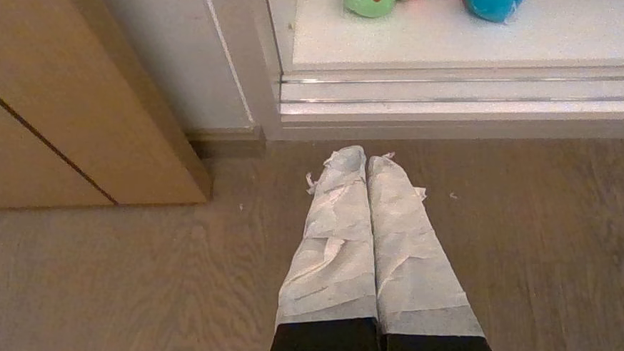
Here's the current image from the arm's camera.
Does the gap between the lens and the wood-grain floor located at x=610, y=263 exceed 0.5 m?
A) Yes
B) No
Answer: A
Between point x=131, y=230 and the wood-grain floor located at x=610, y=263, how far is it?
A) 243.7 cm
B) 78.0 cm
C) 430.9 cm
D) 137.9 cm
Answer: B
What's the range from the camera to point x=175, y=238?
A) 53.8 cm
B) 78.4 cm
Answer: B
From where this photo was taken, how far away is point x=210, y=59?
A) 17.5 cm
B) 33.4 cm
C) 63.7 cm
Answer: C
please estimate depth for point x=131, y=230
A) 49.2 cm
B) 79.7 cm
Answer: B
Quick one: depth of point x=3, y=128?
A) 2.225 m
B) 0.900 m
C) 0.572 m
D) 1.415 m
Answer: C
